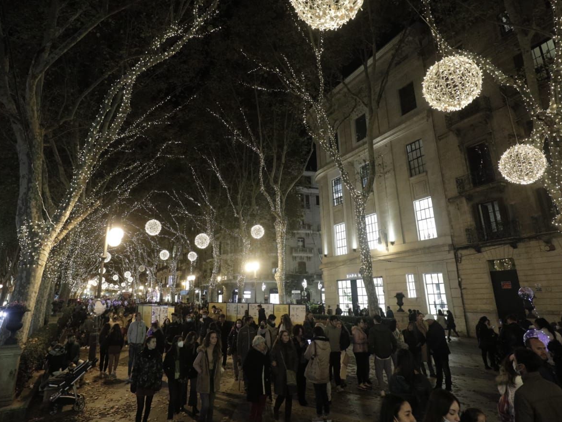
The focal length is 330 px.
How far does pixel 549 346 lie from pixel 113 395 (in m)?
9.89

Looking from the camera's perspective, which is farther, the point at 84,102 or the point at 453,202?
the point at 453,202

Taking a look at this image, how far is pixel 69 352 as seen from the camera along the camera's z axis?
891 centimetres

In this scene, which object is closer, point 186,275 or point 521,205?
point 521,205

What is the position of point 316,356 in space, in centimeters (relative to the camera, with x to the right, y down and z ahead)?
(68, 286, 681)

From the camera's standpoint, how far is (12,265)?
3040cm

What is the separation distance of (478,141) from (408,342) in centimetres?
1473

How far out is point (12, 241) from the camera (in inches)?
939

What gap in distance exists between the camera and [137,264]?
4934cm

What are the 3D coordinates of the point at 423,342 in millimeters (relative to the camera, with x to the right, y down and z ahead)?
(3631, 3360, 9005)

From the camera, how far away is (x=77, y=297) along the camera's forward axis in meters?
53.5

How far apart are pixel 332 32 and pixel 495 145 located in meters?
10.6

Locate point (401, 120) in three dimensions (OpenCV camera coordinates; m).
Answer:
(8.48, -6.49, 23.83)

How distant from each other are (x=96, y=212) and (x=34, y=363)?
16.6m

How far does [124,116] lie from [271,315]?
8393 millimetres

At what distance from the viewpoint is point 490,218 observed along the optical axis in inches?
739

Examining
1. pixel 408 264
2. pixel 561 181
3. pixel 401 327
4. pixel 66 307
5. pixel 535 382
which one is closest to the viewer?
pixel 535 382

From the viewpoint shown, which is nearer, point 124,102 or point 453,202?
point 124,102

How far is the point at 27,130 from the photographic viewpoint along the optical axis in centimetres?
910

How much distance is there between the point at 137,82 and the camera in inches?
599

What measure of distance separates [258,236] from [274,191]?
4.58 metres

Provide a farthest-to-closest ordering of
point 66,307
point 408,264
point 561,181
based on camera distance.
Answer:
point 66,307
point 408,264
point 561,181

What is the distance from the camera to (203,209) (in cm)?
2857
